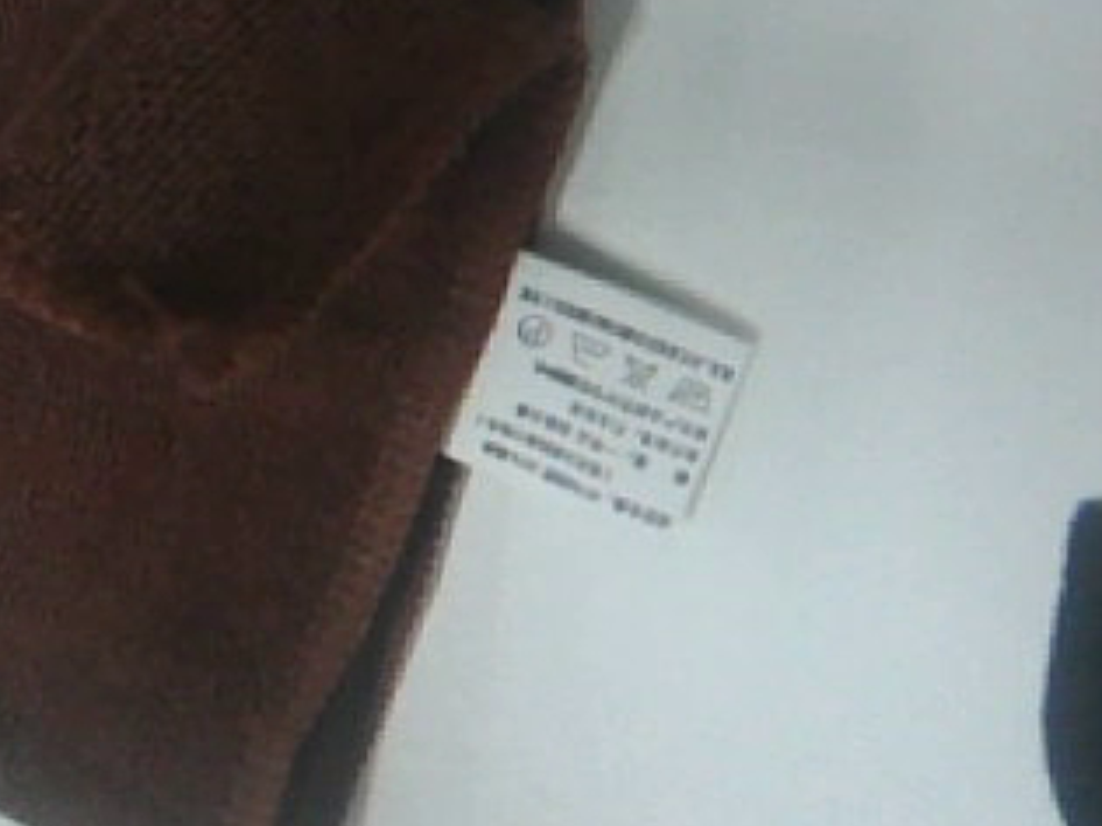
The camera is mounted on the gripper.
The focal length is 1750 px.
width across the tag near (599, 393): 2.8 centimeters.
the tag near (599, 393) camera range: 20.0 centimeters.
